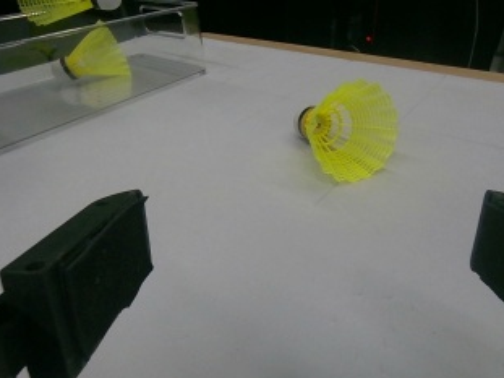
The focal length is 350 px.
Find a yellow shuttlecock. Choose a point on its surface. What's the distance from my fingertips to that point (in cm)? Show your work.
Where the fingertips would meet: pixel (309, 215), depth ≈ 11.2 cm
Yellow shuttlecock: pixel (347, 125), depth ≈ 26.1 cm
Forward = object depth - fingertip depth = 26.1 - 11.2 = 14.9 cm
Right of the fingertips ≈ 4.0 cm
Down from the fingertips ≈ -5.7 cm
Total distance = sqrt(forward^2 + right^2 + down^2) = sqrt(14.9^2 + 4.0^2 + (-5.7)^2) = 16.4 cm
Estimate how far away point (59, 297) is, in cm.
6.1
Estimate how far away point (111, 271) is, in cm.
7.6
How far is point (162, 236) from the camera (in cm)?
20.2
